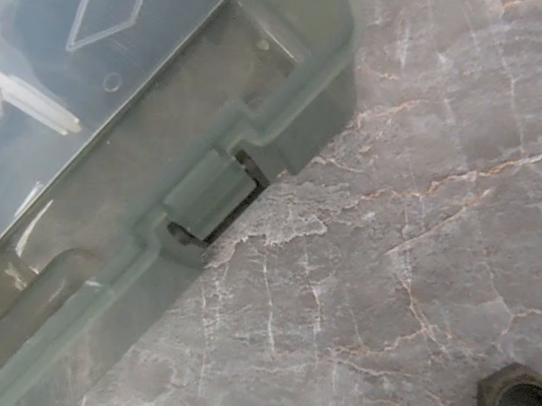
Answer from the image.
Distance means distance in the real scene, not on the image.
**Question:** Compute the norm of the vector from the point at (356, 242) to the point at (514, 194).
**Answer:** 4.8 cm.

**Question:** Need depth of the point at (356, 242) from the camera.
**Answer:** 14.3 cm.

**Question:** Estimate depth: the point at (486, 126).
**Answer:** 14.2 cm.

